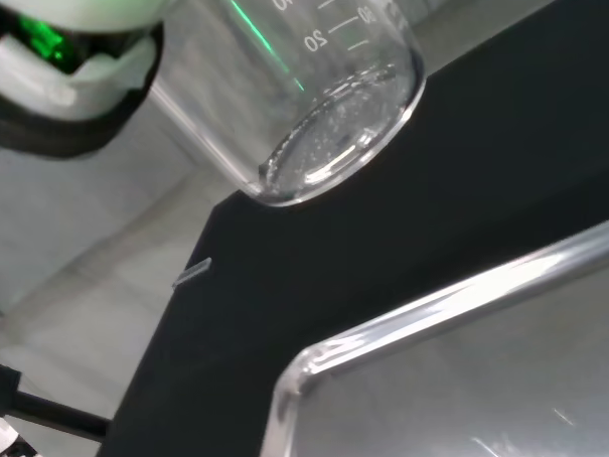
nearer the camera? the pan seen at (x=460, y=393) or the point at (x=512, y=196)
Format: JSON
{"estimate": "pan seen at (x=460, y=393)"}

Depth estimate for the point at (x=24, y=201), please. In cm, please. Format: JSON
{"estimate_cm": 101.1}

So which is further, the point at (x=233, y=328) or the point at (x=31, y=222)? Format: JSON
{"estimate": "point at (x=31, y=222)"}

Which of these two is further from the camera: the point at (x=159, y=262), the point at (x=162, y=365)? Format: JSON
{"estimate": "point at (x=159, y=262)"}

